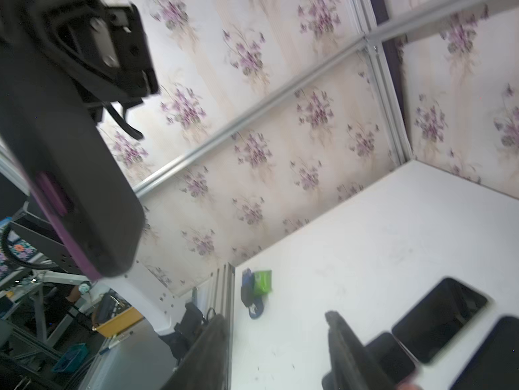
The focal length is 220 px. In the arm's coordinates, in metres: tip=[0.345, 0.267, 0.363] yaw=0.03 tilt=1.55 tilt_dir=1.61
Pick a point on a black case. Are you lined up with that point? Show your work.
Black case: at (513, 363)
Spot straight below the gripper: below the picture
Error right in the picture ≈ 0.169 m
Error up in the picture ≈ 0.108 m
Picture right, in the arm's axes = (cos(yaw), sin(yaw)) = (cos(0.03), sin(0.03)) = (1.000, 0.030)
Picture up, in the arm's axes = (-sin(yaw), cos(yaw)) = (-0.030, 1.000)
Move = error right × picture right + error up × picture up = 0.169 × (1.000, 0.030) + 0.108 × (-0.030, 1.000) = (0.166, 0.113) m
New position = tip + move = (0.345, 0.267) + (0.166, 0.113) = (0.511, 0.380) m
Length of the move = √(0.166² + 0.113²) = 0.201 m
Lined up (within 0.02 m)? 0.201 ≥ 0.02, so no
